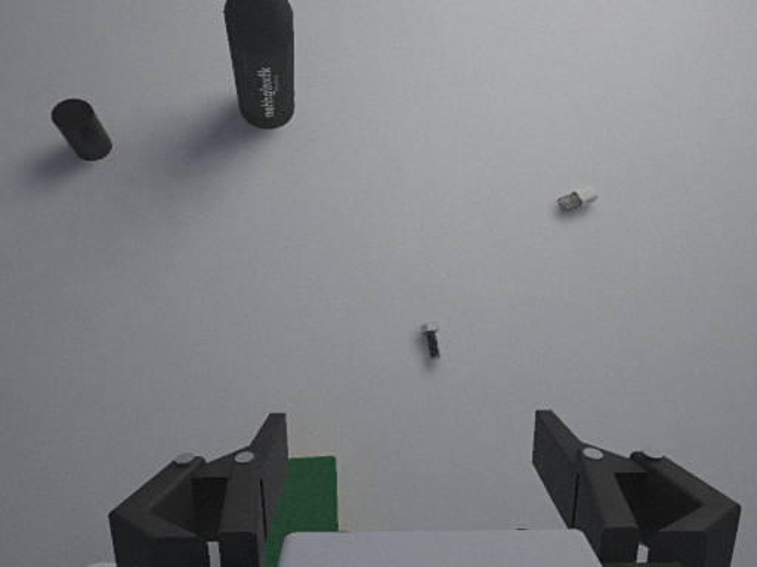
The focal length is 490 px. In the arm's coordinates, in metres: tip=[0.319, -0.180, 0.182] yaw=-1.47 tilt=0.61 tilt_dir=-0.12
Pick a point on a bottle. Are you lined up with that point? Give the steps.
Bottle: pixel (262, 59)
Where the gripper would land if lowered straight down: (350, 450)
Offset right in the picture ≈ -0.071 m
Offset up in the picture ≈ 0.257 m
Picture right, in the arm's axes = (cos(yaw), sin(yaw)) = (cos(-1.47), sin(-1.47)) = (0.101, -0.995)
Picture up, in the arm's axes = (-sin(yaw), cos(yaw)) = (0.995, 0.101)
Move = offset right · picture right + offset up · picture up = -0.071 · (0.101, -0.995) + 0.257 · (0.995, 0.101) = (0.249, 0.097) m
New position = tip + move = (0.319, -0.180) + (0.249, 0.097) = (0.568, -0.083) m
Distance to move = √(0.249² + 0.097²) = 0.267 m
Lined up (within 0.02 m)? 0.267 ≥ 0.02, so no
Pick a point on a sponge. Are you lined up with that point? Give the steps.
Sponge: pixel (303, 502)
Where the gripper would land if lowered straight down: (350, 450)
Offset right in the picture ≈ -0.030 m
Offset up in the picture ≈ -0.031 m
Picture right, in the arm's axes = (cos(yaw), sin(yaw)) = (cos(-1.47), sin(-1.47)) = (0.101, -0.995)
Picture up, in the arm's axes = (-sin(yaw), cos(yaw)) = (0.995, 0.101)
Move = offset right · picture right + offset up · picture up = -0.030 · (0.101, -0.995) + (-0.031) · (0.995, 0.101) = (-0.034, 0.027) m
New position = tip + move = (0.319, -0.180) + (-0.034, 0.027) = (0.285, -0.153) m
Distance to move = √((-0.034)² + 0.027²) = 0.043 m
Lined up (within 0.02 m)? 0.043 ≥ 0.02, so no
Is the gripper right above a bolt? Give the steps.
Bolt: pixel (432, 338)
Where the gripper would land if lowered straight down: (350, 450)
Offset right in the picture ≈ 0.060 m
Offset up in the picture ≈ 0.077 m
Picture right, in the arm's axes = (cos(yaw), sin(yaw)) = (cos(-1.47), sin(-1.47)) = (0.101, -0.995)
Picture up, in the arm's axes = (-sin(yaw), cos(yaw)) = (0.995, 0.101)
Move = offset right · picture right + offset up · picture up = 0.060 · (0.101, -0.995) + 0.077 · (0.995, 0.101) = (0.083, -0.052) m
New position = tip + move = (0.319, -0.180) + (0.083, -0.052) = (0.402, -0.232) m
Distance to move = √(0.083² + (-0.052)²) = 0.098 m
Lined up (within 0.02 m)? 0.098 ≥ 0.02, so no
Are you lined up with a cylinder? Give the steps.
Cylinder: pixel (82, 129)
Where the gripper would land if lowered straight down: (350, 450)
Offset right in the picture ≈ -0.196 m
Offset up in the picture ≈ 0.216 m
Picture right, in the arm's axes = (cos(yaw), sin(yaw)) = (cos(-1.47), sin(-1.47)) = (0.101, -0.995)
Picture up, in the arm's axes = (-sin(yaw), cos(yaw)) = (0.995, 0.101)
Move = offset right · picture right + offset up · picture up = -0.196 · (0.101, -0.995) + 0.216 · (0.995, 0.101) = (0.195, 0.217) m
New position = tip + move = (0.319, -0.180) + (0.195, 0.217) = (0.514, 0.037) m
Distance to move = √(0.195² + 0.217²) = 0.292 m
Lined up (within 0.02 m)? 0.292 ≥ 0.02, so no
